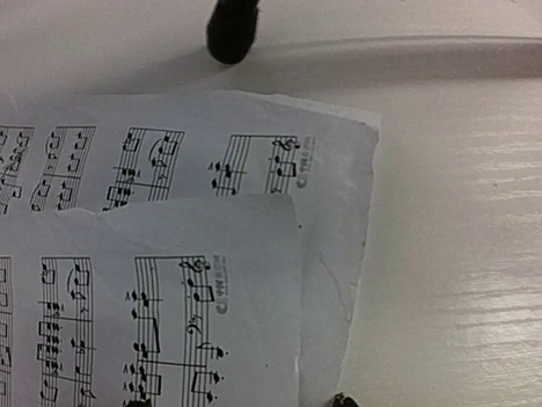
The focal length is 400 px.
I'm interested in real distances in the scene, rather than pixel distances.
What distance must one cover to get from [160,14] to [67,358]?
15.9cm

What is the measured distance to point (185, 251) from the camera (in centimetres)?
12.2

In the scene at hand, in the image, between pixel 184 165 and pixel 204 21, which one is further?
pixel 204 21

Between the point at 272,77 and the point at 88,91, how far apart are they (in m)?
0.087

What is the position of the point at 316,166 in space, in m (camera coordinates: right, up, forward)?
(0.015, 0.012, 0.126)

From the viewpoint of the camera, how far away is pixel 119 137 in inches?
5.74

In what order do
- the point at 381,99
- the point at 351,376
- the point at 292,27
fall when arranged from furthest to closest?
the point at 292,27, the point at 381,99, the point at 351,376

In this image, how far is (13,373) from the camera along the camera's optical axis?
0.384ft

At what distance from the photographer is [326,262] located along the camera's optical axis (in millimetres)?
115

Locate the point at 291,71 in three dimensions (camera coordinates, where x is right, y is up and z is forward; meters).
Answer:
(0.008, 0.050, 0.144)

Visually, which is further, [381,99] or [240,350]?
[381,99]

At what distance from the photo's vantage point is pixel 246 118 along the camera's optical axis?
5.43 inches

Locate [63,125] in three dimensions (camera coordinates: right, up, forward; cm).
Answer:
(-9.1, 3.5, 15.6)

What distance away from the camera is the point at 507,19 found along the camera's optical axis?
0.447 feet

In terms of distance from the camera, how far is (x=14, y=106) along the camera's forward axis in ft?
0.565

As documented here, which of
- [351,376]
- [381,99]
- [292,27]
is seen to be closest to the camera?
[351,376]

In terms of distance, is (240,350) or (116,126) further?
(116,126)

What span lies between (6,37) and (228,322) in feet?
0.801

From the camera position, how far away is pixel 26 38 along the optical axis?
201 millimetres

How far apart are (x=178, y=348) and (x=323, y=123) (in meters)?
0.086

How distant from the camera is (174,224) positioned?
0.414ft

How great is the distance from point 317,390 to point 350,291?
0.030 m

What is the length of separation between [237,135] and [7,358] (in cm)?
12.3
